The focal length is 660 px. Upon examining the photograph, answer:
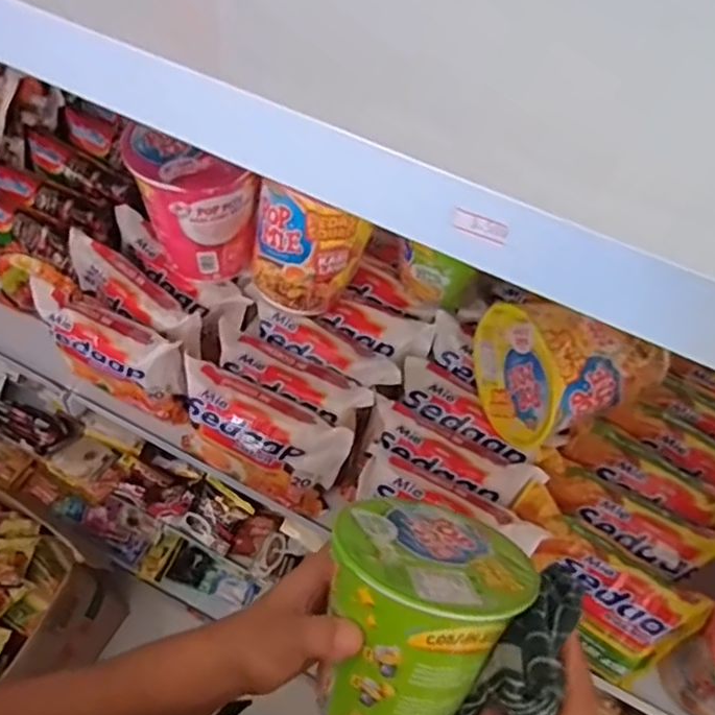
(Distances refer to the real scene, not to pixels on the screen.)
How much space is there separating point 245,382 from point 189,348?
71mm

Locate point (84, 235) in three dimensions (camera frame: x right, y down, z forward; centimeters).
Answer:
(-24.0, -10.1, 59.0)

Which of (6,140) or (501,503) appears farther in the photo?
(6,140)

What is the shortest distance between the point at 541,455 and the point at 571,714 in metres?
0.242

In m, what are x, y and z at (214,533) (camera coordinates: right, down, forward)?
(-0.207, 0.259, 0.911)

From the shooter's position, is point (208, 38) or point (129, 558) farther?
point (129, 558)

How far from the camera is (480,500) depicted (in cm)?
47.9

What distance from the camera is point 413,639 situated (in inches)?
11.16

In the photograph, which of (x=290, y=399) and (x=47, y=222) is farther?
(x=47, y=222)

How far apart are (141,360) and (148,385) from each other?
0.026m

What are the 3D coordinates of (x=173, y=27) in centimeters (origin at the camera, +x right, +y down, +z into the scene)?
(-14.5, -25.1, 56.0)

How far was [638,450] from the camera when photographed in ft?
1.722

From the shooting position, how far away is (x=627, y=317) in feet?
0.695

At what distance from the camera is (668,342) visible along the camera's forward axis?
0.692ft

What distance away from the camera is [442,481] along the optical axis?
1.620 ft

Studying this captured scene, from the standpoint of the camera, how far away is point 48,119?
688 millimetres

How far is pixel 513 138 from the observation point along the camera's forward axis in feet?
2.081

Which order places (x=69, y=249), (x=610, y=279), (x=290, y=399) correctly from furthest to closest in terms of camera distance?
(x=69, y=249), (x=290, y=399), (x=610, y=279)

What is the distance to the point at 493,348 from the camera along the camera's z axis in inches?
20.04

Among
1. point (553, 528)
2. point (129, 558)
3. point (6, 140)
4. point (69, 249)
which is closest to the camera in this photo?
point (553, 528)

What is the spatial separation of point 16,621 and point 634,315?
1.216 metres

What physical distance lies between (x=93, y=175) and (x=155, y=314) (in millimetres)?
171

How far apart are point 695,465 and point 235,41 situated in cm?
49.8
